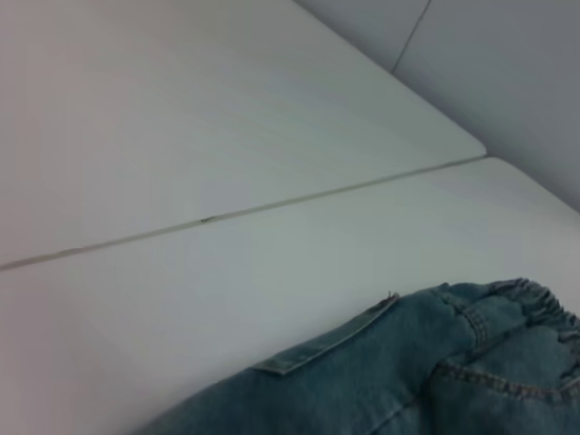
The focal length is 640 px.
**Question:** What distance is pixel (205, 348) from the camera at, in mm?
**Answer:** 370 mm.

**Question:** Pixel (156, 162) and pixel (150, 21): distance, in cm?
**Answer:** 27.7 cm.

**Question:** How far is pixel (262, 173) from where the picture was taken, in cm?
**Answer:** 55.0 cm.

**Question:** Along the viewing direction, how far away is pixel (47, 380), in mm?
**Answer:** 315 mm.

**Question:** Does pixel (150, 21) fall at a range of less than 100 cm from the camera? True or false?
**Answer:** True.

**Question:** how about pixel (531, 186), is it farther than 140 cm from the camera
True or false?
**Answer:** False.

